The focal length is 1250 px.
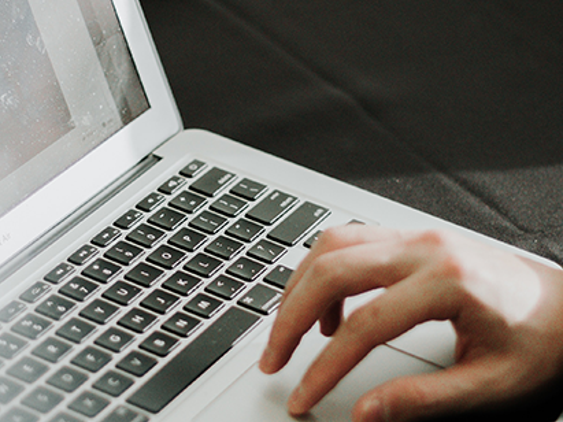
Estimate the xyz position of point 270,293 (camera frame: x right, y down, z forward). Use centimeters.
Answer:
(-1, 5, 79)

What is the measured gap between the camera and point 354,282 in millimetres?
722

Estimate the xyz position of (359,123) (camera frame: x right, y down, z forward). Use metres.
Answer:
(0.06, -0.07, 0.97)

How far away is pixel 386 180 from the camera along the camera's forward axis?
92 cm

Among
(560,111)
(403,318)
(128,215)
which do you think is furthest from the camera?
(560,111)

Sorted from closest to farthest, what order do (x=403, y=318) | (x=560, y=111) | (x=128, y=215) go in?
(x=403, y=318)
(x=128, y=215)
(x=560, y=111)

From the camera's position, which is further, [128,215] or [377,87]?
[377,87]

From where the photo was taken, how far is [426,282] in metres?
0.71

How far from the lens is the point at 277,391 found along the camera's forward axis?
724 mm

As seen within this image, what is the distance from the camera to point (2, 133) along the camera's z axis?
2.60ft

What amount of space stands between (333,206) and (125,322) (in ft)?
0.61

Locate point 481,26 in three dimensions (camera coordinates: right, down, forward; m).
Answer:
(0.17, -0.16, 1.08)

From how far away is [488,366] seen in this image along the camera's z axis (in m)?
0.71

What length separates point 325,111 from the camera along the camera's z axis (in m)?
0.98

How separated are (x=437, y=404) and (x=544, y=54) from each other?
0.46 metres

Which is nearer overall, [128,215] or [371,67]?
[128,215]

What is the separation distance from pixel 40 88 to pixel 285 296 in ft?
0.74

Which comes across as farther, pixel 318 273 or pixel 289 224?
pixel 289 224

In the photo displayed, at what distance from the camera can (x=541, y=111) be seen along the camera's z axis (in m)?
0.99

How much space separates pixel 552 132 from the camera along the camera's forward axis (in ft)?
3.19

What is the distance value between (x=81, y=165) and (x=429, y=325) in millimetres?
256

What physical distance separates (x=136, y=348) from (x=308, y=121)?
0.30 meters

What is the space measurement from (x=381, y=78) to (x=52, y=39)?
0.30 m
